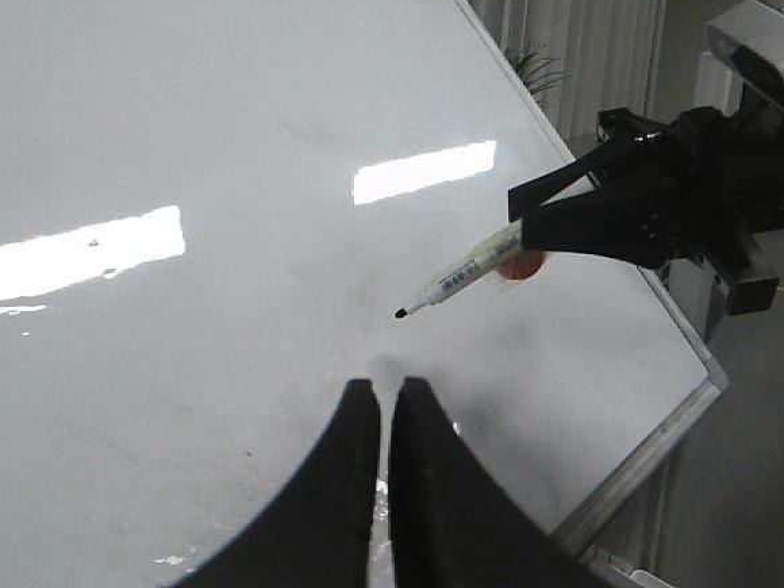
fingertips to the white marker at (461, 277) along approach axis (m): 0.235
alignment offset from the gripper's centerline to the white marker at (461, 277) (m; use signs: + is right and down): [0.043, 0.077]
